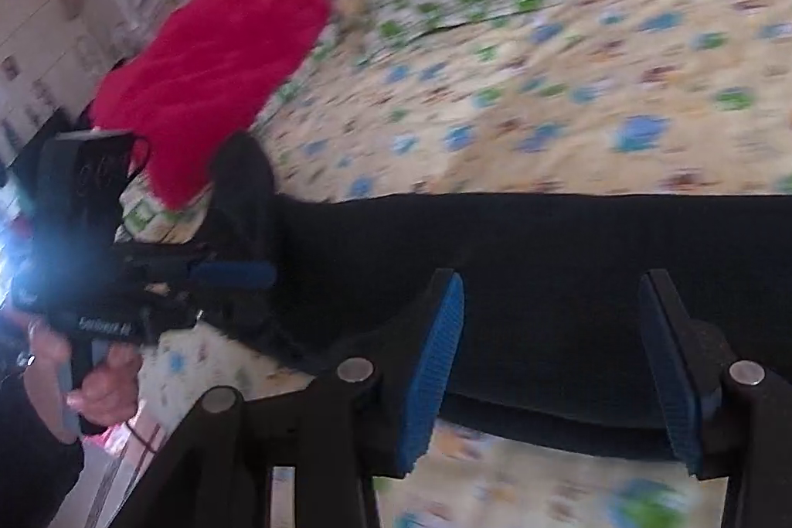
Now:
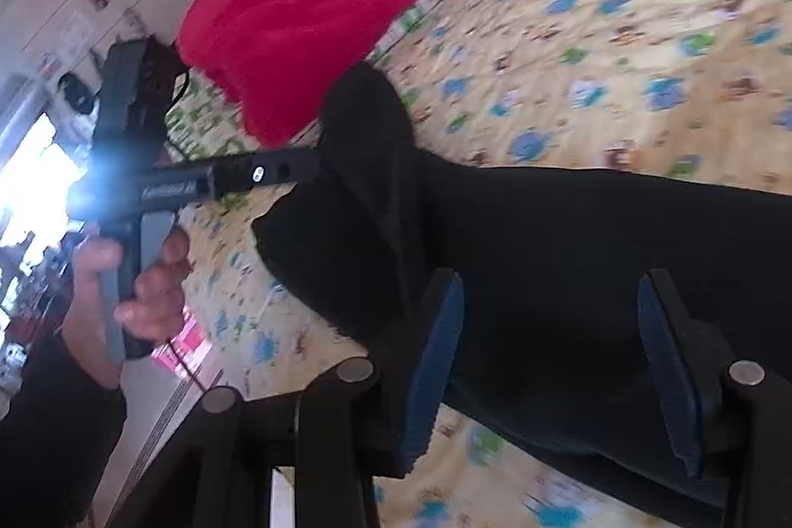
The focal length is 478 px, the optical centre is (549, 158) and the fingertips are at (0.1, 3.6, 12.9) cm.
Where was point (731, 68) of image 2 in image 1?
[503, 113]
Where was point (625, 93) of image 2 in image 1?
[431, 140]
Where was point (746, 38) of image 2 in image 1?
[521, 87]
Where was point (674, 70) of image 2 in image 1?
[469, 119]
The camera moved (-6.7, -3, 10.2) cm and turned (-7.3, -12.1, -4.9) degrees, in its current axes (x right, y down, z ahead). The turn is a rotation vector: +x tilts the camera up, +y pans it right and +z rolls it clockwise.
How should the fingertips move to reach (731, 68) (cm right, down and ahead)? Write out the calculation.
Match in image 1: (503, 113)
Lens distortion: too large to triangulate
Depth ≈ 30.1 cm
Right of the camera ≈ 12.3 cm
Down from the camera ≈ -6.0 cm
Offset = (right, down, depth) - fingertips = (12.3, -6.0, 30.1) - (0.1, 3.6, 12.9) = (12.2, -9.6, 17.2) cm
Would the fingertips close on that exact spot? no
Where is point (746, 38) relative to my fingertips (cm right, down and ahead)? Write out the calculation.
Match in image 1: (521, 87)
Lens distortion: too large to triangulate
Depth ≈ 31.4 cm
Right of the camera ≈ 14.1 cm
Down from the camera ≈ -8.6 cm
Offset = (right, down, depth) - fingertips = (14.1, -8.6, 31.4) - (0.1, 3.6, 12.9) = (14.0, -12.2, 18.5) cm
Would the fingertips close on that exact spot? no
